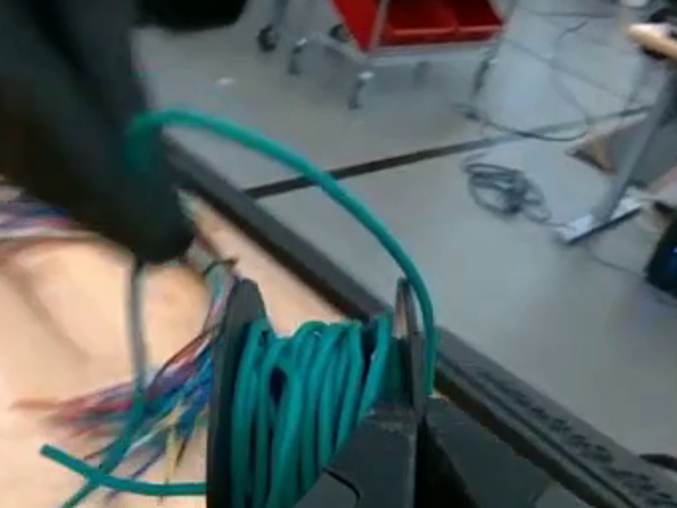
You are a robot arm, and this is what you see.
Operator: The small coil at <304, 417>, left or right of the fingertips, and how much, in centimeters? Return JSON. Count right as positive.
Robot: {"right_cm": -1.9}
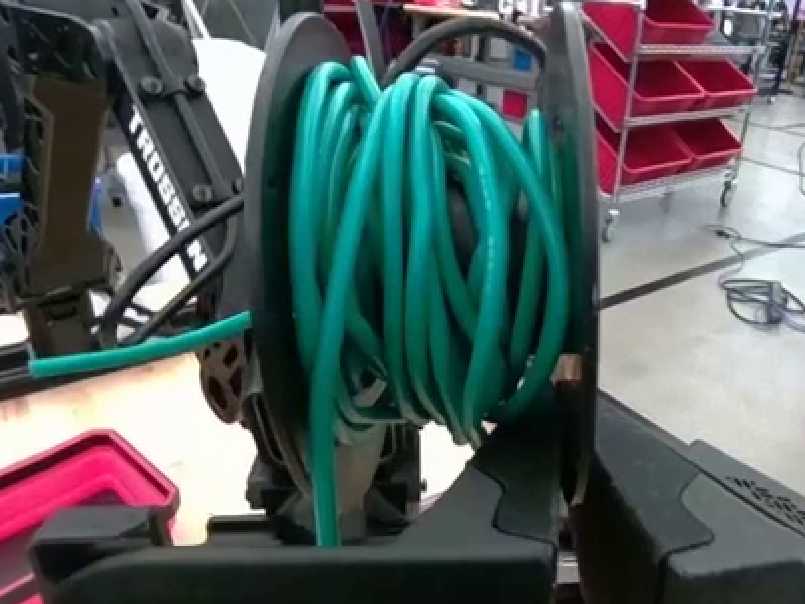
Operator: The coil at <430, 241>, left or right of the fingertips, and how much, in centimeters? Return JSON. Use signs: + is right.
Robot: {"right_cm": -2.0}
